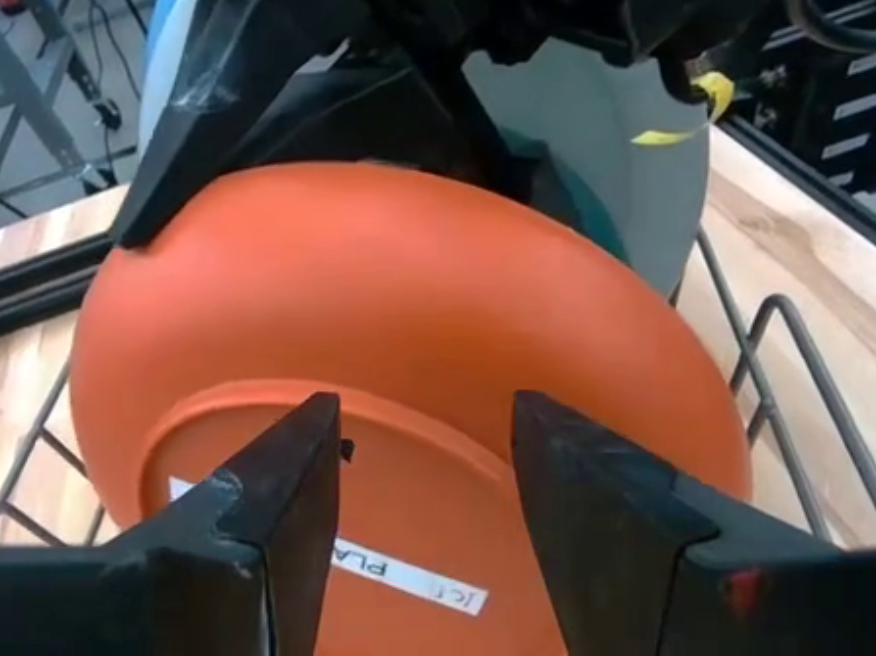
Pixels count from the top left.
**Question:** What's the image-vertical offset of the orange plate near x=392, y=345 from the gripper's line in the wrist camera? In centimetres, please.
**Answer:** 0.5 cm up

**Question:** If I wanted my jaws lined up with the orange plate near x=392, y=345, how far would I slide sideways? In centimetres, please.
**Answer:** 0.7 cm left

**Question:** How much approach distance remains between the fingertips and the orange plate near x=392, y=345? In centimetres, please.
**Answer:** ~2.0 cm

